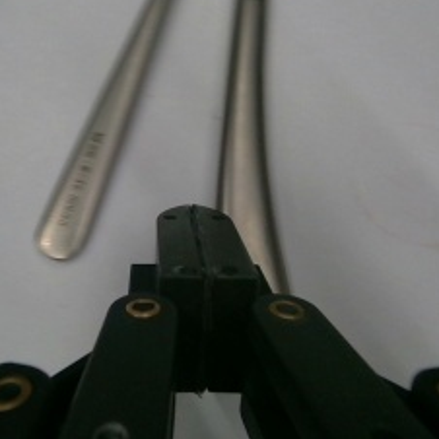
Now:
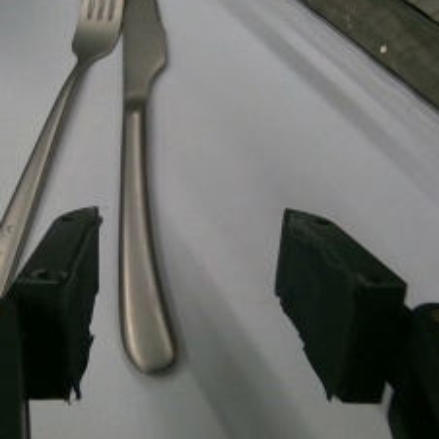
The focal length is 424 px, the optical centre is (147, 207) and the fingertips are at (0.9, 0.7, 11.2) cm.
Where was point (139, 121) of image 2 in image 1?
[260, 7]
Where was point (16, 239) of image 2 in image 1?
[107, 152]
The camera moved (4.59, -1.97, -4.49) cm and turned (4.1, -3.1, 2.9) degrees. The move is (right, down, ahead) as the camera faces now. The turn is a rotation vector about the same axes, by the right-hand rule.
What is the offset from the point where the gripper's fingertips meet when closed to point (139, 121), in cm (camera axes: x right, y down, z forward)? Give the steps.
Match in image 1: (260, 7)
Lens distortion: small
Without the rotation = (260, 7) rotated by (-4.1, 3.1, -2.9) degrees = (272, 34)
Disparity in x = 272 - 139 = 133 px
Pixels from centre = 272 - 147 = 125 px
Depth = (focal length · move right - pixels from centre · move ahead) / disparity = (424 · 4.59 - 125 · (-4.49)) / 133 = (1946.16 - (-561.25)) / 133 = 2507.41 / 133 = 18.9 cm
Right of the camera = (x - centre x) · depth / focal length = (139 - 147) · 18.9 / 424 = -0.4 cm
Down from the camera = (y - centre y) · depth / focal length = (121 - 207) · 18.9 / 424 = -3.8 cm
From the fingertips = (right, down, depth) - fingertips = (-0.4, -3.8, 18.9) - (0.9, 0.7, 11.2) = (-1.3, -4.5, 7.7) cm
Between the fingers? no
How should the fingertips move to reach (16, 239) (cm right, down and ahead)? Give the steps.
Match in image 1: (107, 152)
Lens distortion: small
Without the rotation = (107, 152) rotated by (-4.1, 3.1, -2.9) degrees = (128, 184)
Disparity in x = 128 - 16 = 112 px
Pixels from centre = 128 - 147 = -19 px
Depth = (focal length · move right - pixels from centre · move ahead) / disparity = (424 · 4.59 - (-19) · (-4.49)) / 112 = (1946.16 - 85.31) / 112 = 1860.85 / 112 = 16.6 cm
Right of the camera = (x - centre x) · depth / focal length = (16 - 147) · 16.6 / 424 = -5.1 cm
Down from the camera = (y - centre y) · depth / focal length = (239 - 207) · 16.6 / 424 = 1.3 cm
From the fingertips = (right, down, depth) - fingertips = (-5.1, 1.3, 16.6) - (0.9, 0.7, 11.2) = (-6.0, 0.6, 5.4) cm
Between the fingers? no
